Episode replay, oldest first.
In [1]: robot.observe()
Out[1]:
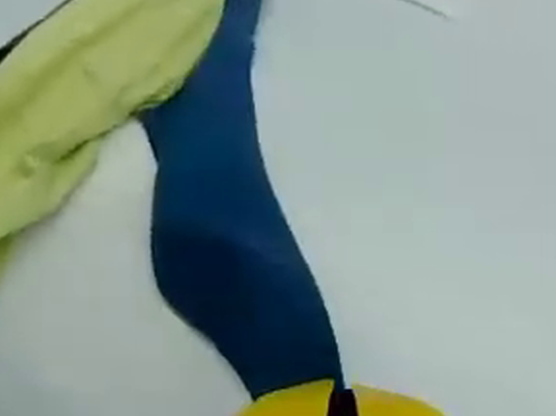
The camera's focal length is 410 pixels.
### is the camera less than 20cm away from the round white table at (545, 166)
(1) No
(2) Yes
1

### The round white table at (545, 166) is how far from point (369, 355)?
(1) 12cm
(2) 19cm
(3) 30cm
2

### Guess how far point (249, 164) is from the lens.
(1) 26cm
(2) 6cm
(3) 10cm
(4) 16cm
1

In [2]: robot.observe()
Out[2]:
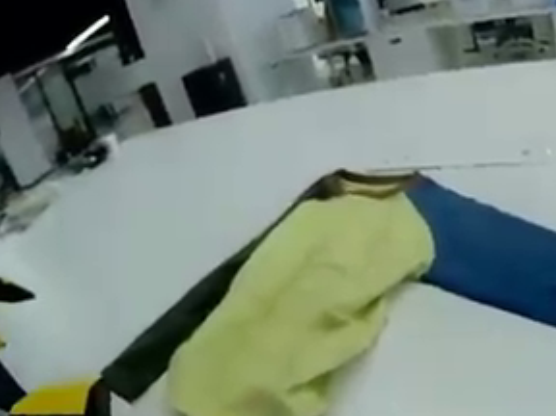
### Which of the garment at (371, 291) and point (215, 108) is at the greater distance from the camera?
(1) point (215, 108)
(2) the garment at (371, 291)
1

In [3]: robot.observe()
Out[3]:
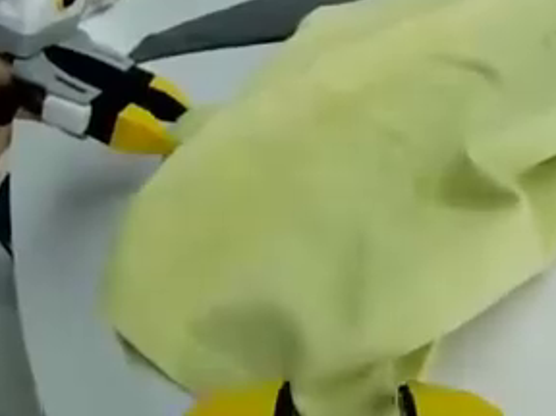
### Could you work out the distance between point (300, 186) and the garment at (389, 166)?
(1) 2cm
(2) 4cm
2

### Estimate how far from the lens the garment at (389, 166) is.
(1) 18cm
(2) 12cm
1

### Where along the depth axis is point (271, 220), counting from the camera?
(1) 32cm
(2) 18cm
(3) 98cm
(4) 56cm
2

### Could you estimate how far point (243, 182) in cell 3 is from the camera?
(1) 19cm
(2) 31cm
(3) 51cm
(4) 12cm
1

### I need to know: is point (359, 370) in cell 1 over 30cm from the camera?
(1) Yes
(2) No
2

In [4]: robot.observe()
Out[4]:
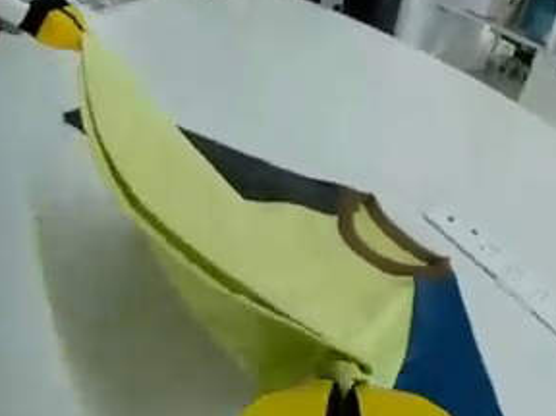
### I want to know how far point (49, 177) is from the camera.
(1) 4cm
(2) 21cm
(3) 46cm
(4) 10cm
3

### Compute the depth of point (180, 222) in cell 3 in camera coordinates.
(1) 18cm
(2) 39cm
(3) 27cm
1

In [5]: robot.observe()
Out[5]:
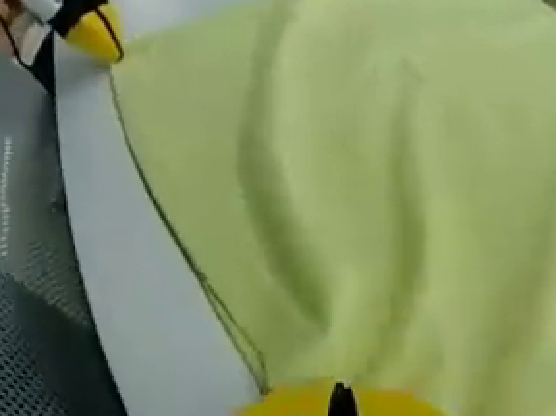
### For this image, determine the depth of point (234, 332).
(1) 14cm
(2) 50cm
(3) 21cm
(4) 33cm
1

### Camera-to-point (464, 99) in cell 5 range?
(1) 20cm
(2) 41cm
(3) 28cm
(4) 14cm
1

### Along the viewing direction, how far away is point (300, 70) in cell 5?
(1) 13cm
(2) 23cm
2

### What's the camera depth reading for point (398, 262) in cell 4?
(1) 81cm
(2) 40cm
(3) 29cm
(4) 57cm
2

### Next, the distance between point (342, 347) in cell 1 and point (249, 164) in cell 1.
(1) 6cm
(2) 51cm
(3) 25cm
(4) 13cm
4

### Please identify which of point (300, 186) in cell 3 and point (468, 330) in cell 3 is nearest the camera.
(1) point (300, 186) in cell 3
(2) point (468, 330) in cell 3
2

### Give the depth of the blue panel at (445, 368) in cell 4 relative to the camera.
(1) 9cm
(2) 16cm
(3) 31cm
3

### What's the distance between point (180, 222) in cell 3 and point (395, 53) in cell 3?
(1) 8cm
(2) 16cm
2

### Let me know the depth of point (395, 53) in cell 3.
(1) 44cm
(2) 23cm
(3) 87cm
2

